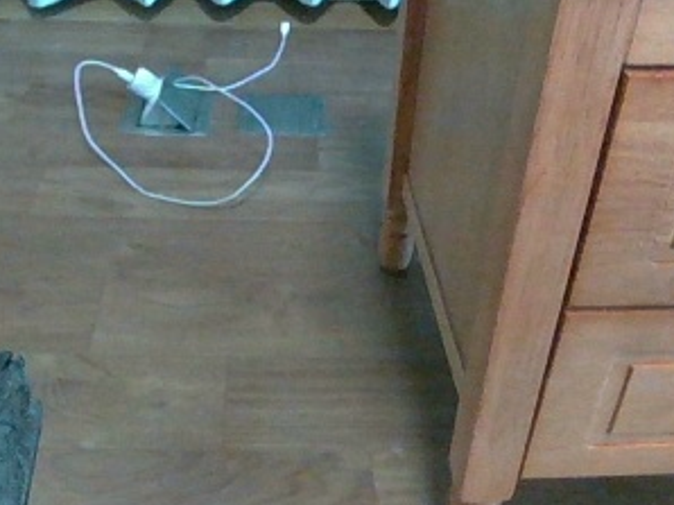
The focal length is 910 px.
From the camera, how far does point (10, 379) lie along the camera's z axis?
0.094 meters

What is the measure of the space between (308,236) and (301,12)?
65.6 centimetres

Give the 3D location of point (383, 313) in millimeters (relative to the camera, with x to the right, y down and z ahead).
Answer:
(46, 61, 918)

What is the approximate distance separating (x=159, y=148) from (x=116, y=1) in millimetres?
499

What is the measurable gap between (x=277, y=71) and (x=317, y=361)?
0.620m

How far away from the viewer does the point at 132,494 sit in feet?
2.376

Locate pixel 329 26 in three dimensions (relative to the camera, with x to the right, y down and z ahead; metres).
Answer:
(-0.014, -0.381, 1.506)

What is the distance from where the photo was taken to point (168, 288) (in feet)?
3.057

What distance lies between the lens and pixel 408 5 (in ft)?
2.502

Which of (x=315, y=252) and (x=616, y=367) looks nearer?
(x=616, y=367)

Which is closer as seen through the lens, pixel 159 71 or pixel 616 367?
pixel 616 367

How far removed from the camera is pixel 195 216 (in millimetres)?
1036

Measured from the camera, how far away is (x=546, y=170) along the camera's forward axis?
449mm

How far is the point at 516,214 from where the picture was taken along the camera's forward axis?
468 millimetres

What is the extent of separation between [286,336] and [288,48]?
672mm

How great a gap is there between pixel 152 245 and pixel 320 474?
1.177ft

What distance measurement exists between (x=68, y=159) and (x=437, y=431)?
599 millimetres

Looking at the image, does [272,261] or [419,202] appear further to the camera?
[272,261]

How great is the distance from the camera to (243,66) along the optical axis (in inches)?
53.48

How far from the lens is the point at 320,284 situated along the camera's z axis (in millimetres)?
950

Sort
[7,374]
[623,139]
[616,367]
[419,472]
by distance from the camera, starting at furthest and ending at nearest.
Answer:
[419,472] → [616,367] → [623,139] → [7,374]

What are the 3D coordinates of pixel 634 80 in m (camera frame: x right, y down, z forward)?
(0.138, -0.080, 0.421)

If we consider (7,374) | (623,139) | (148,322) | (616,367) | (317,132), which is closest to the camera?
(7,374)
